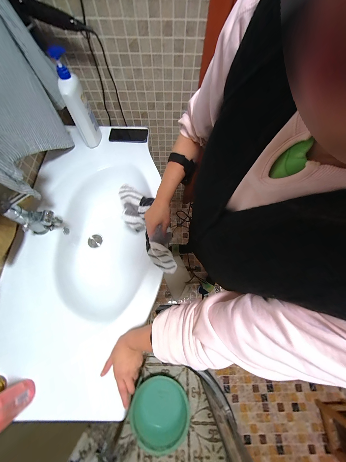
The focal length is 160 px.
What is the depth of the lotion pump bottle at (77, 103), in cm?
57.4
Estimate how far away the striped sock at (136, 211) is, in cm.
55.1
